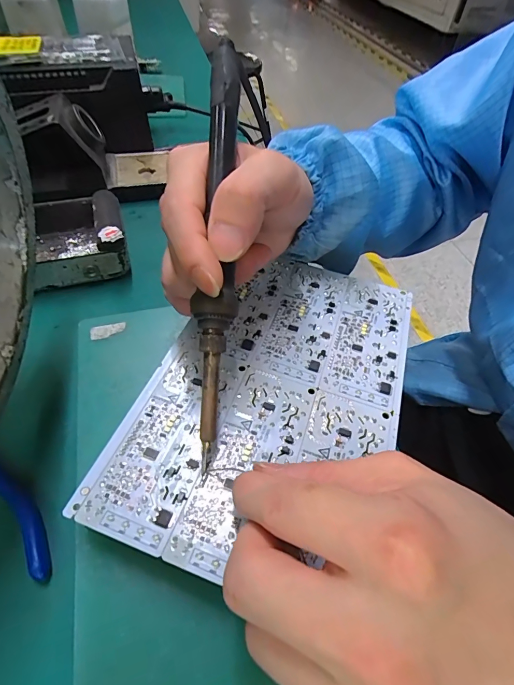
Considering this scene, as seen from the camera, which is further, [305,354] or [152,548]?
[305,354]

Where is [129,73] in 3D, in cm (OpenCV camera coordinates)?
(-12.0, -25.4, 34.5)

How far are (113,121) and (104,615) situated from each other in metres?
0.447

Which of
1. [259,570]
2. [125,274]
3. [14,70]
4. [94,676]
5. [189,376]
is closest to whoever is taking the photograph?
[259,570]

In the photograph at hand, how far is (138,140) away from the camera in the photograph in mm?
458

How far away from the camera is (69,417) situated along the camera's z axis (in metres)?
0.217

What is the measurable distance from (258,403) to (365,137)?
8.80 inches

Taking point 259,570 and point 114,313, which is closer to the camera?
point 259,570

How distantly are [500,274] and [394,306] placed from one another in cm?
12.8

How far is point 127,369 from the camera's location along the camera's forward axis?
233 mm

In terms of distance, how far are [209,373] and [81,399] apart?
100 mm

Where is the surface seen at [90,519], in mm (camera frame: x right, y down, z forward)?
(-72, 77, 159)

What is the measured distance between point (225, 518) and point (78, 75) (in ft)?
1.292

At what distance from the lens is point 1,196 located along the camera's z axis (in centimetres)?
19.0

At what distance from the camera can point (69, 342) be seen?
0.820 feet

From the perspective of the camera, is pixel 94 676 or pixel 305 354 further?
pixel 305 354

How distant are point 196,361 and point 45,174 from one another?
1.126 ft

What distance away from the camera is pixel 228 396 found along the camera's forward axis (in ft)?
0.664

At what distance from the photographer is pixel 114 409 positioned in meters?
0.215

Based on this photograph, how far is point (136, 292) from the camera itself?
0.934 ft

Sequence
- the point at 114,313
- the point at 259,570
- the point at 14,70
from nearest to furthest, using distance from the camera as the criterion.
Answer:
1. the point at 259,570
2. the point at 114,313
3. the point at 14,70

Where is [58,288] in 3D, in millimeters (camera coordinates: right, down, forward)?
(-150, -41, 278)

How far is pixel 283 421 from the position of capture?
0.640 ft
